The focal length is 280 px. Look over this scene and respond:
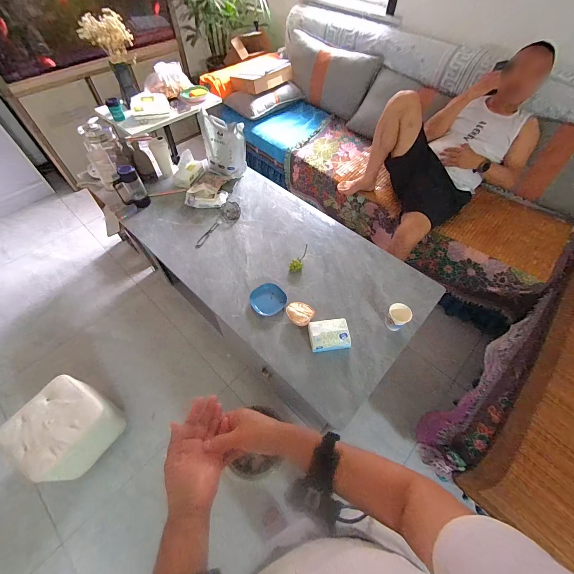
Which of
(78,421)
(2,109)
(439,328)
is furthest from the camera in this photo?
(2,109)

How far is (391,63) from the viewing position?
1642mm

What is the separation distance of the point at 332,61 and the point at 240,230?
135.4 cm

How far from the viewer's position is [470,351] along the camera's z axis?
4.606ft

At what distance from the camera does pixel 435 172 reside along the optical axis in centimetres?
131.9

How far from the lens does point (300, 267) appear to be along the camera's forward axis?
1096 mm

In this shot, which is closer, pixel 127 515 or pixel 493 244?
pixel 127 515

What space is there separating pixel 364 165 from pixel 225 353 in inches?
52.34

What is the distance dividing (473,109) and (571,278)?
90.4 cm

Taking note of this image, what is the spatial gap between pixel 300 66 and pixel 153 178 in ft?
4.603

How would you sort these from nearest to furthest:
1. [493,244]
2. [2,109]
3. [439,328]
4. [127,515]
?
1. [127,515]
2. [493,244]
3. [439,328]
4. [2,109]

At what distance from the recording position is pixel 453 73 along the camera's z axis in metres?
1.501

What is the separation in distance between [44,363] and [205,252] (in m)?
1.036

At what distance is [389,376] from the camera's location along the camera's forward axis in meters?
1.373

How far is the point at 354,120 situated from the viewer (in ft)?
6.196

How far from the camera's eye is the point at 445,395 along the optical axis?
4.437ft

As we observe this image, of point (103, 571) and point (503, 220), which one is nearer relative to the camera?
point (103, 571)

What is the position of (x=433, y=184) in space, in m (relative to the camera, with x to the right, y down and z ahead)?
(0.708, -0.496, 1.336)

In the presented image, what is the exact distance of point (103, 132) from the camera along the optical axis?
1.352 m

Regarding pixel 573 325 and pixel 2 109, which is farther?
pixel 2 109

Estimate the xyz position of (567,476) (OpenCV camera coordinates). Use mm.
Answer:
(822, 556, 811)

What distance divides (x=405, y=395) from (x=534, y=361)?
53.4 cm

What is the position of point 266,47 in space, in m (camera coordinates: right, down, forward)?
(-0.161, -1.862, 2.146)
